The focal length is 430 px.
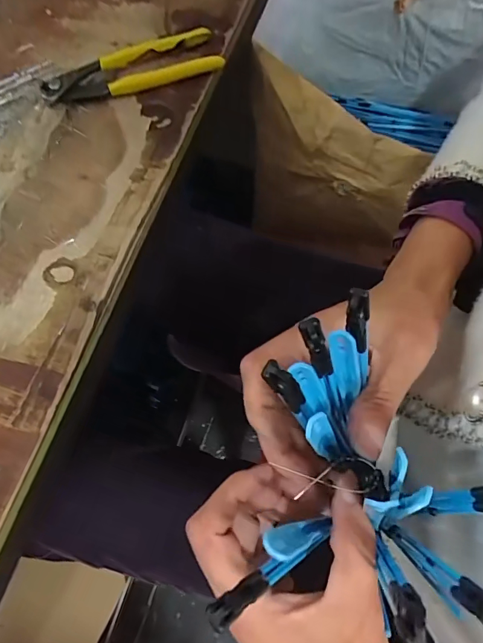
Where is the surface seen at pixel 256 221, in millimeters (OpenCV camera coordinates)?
(24, -161, 683)

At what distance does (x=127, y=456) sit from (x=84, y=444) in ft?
0.12

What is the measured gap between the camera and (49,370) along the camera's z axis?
299 mm

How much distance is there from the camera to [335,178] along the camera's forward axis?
50.7 centimetres

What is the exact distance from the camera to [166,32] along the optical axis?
0.42 m

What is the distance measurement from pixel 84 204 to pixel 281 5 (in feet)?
1.78

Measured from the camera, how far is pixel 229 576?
7.44 inches

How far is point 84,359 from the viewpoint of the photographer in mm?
311

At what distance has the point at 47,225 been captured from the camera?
34.5 centimetres

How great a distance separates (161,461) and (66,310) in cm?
15.6

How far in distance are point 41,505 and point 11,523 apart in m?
0.06

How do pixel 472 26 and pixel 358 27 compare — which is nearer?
pixel 472 26

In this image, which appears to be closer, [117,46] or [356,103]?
[117,46]

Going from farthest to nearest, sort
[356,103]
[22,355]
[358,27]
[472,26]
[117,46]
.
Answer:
[356,103] > [358,27] > [472,26] > [117,46] > [22,355]

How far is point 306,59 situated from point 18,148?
0.60m

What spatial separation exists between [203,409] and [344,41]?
0.81 meters

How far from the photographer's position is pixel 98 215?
1.135 ft

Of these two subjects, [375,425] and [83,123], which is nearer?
[375,425]

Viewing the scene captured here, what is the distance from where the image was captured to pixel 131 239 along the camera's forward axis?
341mm

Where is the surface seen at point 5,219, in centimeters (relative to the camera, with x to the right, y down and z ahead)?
(-19.1, -8.2, 34.6)

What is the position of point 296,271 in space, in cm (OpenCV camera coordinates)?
(5.8, -5.2, 44.6)

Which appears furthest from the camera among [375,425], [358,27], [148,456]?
[358,27]

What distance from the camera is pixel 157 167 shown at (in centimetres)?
36.1
